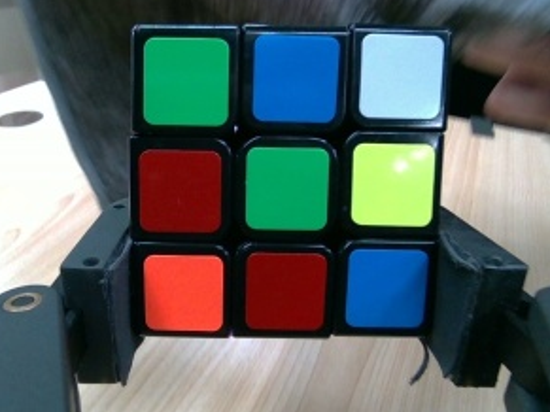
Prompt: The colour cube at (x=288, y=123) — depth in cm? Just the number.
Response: 7.9

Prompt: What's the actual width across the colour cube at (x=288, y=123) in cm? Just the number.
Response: 6.0

